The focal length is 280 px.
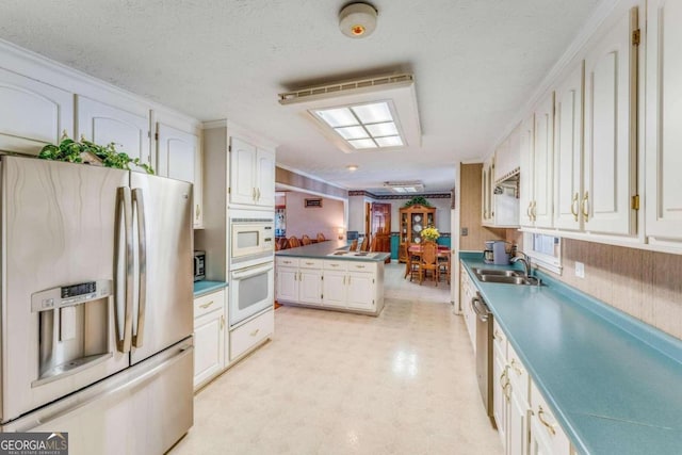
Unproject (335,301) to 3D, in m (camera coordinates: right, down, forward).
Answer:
(-0.09, 1.13, 4.31)

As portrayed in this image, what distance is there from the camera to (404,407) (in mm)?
2146

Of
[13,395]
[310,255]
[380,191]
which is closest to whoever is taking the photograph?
[13,395]

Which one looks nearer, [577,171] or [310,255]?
[577,171]

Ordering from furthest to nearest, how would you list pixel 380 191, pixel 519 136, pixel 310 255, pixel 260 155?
pixel 380 191
pixel 310 255
pixel 260 155
pixel 519 136

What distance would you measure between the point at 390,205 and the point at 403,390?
24.7ft

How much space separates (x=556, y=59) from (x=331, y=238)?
698 centimetres

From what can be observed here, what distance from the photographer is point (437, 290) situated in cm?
573

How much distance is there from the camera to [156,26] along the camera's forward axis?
133 cm

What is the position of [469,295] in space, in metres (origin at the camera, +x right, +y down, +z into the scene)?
(1.49, 0.79, 3.28)

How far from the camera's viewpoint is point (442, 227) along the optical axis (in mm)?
9062

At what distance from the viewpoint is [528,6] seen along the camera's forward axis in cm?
118

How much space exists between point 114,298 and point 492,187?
3.63 meters

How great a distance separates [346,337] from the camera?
11.4ft

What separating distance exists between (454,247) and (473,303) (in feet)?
7.64

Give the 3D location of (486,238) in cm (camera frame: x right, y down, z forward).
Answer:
(215, 16, 416)

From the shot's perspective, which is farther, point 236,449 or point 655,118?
point 236,449

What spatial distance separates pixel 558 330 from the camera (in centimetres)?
147

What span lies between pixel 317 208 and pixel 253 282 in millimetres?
5489

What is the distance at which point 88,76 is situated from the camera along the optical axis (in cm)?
177

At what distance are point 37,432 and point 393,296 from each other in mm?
4675

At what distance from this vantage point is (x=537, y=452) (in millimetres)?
1110

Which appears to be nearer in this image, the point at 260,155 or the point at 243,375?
the point at 243,375
